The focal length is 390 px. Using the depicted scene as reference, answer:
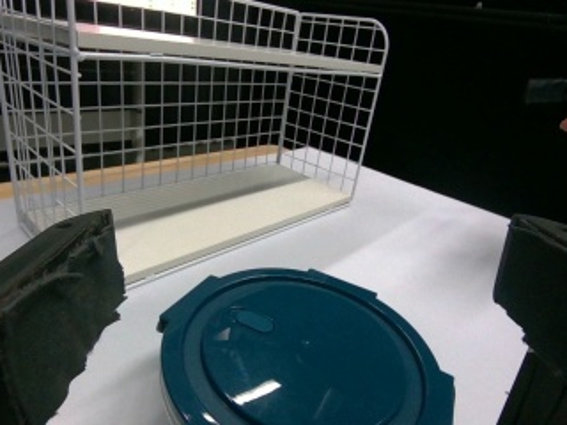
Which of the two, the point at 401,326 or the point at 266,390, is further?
the point at 401,326

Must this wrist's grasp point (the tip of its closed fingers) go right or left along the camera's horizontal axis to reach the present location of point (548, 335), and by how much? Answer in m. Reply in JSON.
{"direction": "right", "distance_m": 0.046}

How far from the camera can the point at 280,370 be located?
185 millimetres

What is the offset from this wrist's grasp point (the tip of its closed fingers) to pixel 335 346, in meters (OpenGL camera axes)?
(0.022, -0.064, -0.093)

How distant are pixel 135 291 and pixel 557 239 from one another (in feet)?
1.029

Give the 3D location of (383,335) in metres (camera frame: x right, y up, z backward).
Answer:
(0.057, -0.070, -0.221)

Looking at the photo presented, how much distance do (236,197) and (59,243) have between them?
0.435m

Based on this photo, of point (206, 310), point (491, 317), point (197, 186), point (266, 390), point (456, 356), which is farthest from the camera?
point (197, 186)

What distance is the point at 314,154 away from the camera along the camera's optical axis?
77.9 centimetres

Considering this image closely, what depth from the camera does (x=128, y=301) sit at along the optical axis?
0.312 metres

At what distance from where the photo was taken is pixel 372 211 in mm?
575

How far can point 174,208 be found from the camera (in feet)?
1.467

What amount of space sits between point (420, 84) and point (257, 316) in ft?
2.854

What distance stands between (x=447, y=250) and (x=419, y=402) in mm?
345

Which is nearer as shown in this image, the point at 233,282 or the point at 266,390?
the point at 266,390

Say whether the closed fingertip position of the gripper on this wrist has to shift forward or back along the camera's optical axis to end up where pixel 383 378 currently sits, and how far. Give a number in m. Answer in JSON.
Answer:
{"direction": "forward", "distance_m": 0.079}

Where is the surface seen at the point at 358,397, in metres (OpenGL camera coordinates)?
(0.035, -0.086, -0.179)

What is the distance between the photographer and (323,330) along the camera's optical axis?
0.217m

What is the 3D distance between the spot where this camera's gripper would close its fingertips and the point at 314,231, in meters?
0.374

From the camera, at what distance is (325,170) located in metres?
0.704

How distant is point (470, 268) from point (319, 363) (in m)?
0.337

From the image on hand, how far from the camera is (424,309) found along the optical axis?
37.3 centimetres

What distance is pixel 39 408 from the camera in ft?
0.204

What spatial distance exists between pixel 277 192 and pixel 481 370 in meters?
0.330

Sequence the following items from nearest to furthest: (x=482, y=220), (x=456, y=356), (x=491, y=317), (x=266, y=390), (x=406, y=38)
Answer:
(x=266, y=390)
(x=456, y=356)
(x=491, y=317)
(x=482, y=220)
(x=406, y=38)

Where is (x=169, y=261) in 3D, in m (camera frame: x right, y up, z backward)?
(-0.106, -0.045, -0.352)

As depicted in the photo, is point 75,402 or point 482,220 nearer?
point 75,402
